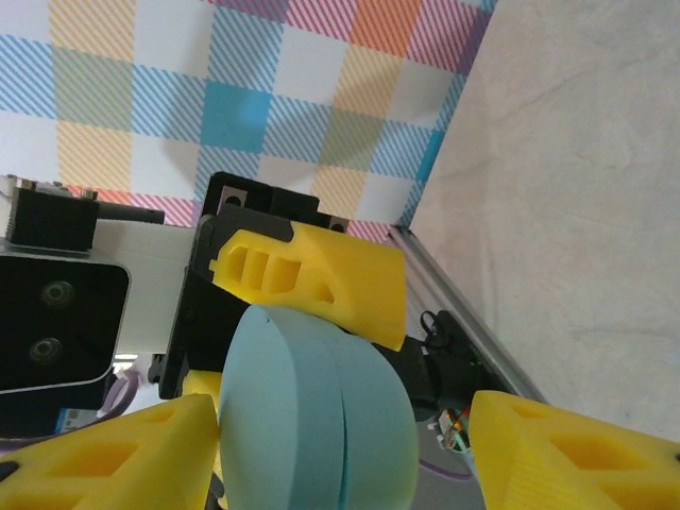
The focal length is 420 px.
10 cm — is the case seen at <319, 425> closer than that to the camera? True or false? true
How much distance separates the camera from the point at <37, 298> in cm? 12.1
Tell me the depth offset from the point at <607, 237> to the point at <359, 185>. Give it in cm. 31.9
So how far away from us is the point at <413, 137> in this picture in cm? 66.5
